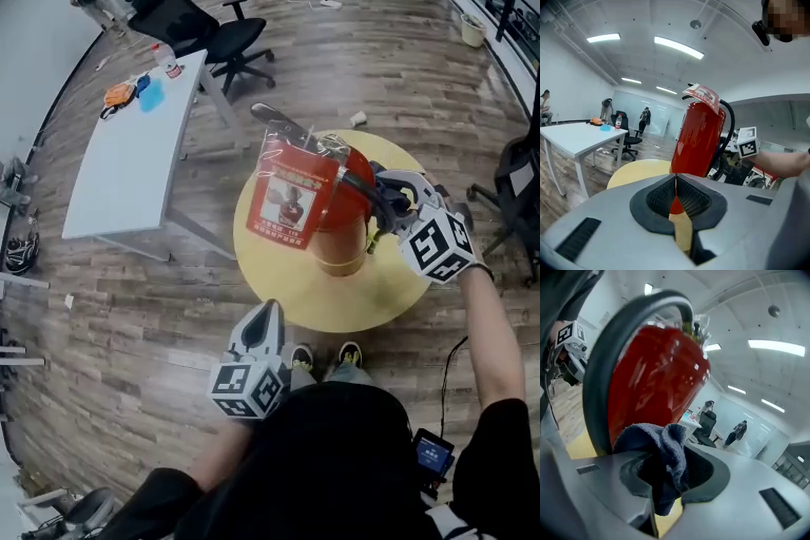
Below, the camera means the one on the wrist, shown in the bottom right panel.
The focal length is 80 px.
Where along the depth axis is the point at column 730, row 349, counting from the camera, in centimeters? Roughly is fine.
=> 263 cm
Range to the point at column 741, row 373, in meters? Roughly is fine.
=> 3.53 m
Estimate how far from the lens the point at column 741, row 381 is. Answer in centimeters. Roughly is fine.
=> 415 cm
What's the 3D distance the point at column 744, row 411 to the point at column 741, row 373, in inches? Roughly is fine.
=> 88 in
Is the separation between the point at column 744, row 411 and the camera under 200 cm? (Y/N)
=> N
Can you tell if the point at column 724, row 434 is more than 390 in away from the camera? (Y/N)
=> N
